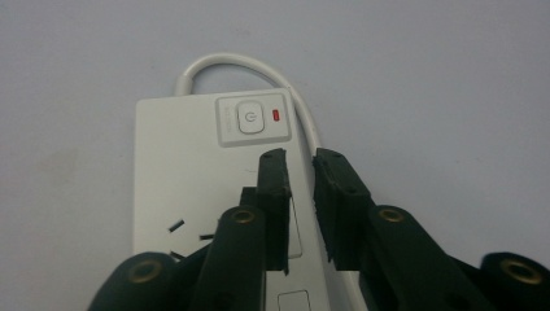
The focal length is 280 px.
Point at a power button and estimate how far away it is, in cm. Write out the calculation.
Position in the image: (249, 106)
Opposite edges: (239, 118), (262, 115)
Span in pixels = √((262 - 239)² + (118 - 115)²) = 23 px
Physical span ≈ 1.2 cm
Distance from the camera = focal length × physical span / span in pixels = 280 × 1.2 / 23 = 14.6 cm
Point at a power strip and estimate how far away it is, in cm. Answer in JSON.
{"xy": [205, 134], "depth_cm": 14.7}
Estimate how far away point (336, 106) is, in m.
0.186
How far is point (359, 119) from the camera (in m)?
0.185
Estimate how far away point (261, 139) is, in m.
0.147
